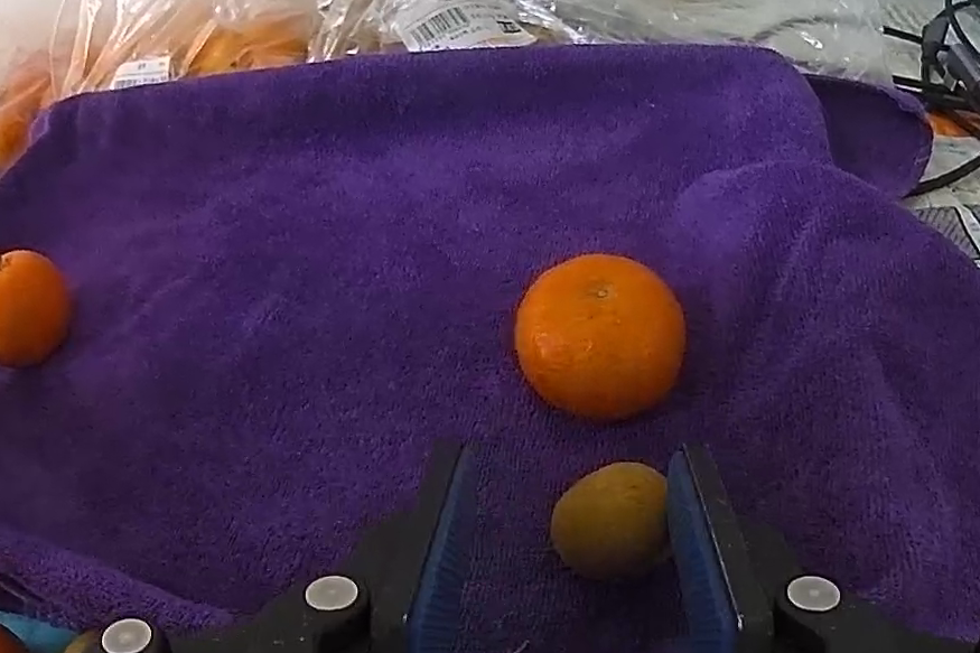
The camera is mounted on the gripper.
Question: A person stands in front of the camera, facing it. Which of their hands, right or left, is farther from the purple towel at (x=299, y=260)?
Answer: Left

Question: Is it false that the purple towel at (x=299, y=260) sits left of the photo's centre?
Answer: No

